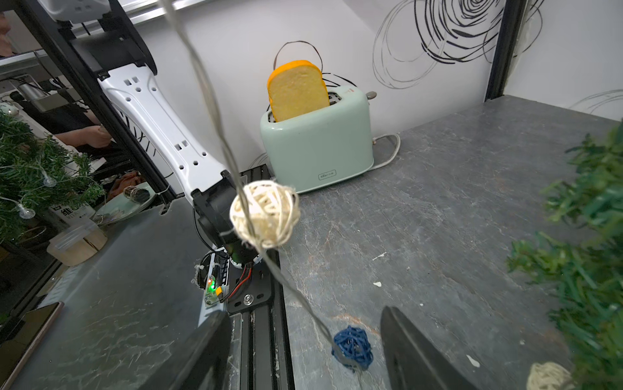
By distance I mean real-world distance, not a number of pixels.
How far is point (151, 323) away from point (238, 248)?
184 mm

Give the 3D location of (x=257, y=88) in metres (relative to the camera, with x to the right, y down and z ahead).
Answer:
(-0.120, -0.250, 0.551)

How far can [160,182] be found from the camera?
0.61m

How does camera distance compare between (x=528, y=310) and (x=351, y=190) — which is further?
(x=351, y=190)

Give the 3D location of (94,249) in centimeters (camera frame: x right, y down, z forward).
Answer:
(-51.7, 12.7, 53.4)

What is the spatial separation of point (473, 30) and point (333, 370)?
79.7 centimetres

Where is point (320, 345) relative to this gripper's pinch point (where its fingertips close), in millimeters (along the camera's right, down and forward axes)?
(19, 124, 175)

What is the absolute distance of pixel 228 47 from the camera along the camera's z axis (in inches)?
19.52

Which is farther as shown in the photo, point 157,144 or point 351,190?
point 351,190

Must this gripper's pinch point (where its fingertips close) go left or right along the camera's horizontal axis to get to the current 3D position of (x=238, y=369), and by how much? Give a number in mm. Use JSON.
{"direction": "left", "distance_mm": 84}

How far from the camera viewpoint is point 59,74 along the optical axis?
22.53 inches

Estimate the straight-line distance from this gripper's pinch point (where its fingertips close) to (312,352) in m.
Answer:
0.22

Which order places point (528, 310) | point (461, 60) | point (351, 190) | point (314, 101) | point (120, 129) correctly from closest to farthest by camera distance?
point (528, 310), point (314, 101), point (351, 190), point (120, 129), point (461, 60)

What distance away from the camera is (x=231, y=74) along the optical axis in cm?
52.4

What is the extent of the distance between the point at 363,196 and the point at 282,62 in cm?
36.0

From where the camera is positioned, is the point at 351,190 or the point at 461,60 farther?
the point at 461,60

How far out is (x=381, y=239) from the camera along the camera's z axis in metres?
0.36

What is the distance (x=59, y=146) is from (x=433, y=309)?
0.78m

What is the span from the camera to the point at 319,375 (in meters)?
0.25

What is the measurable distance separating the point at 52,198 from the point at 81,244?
0.429 feet

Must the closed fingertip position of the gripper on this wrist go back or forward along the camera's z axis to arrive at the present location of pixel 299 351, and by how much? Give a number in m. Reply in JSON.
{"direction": "forward", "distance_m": 0.176}

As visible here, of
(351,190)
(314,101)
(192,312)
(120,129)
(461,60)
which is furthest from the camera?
(461,60)

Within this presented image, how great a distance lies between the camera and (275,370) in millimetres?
265

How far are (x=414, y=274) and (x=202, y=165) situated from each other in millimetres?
326

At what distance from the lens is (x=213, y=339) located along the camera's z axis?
78 mm

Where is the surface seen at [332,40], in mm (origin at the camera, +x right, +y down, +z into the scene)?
(66, -349, 529)

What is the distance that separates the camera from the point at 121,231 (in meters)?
0.58
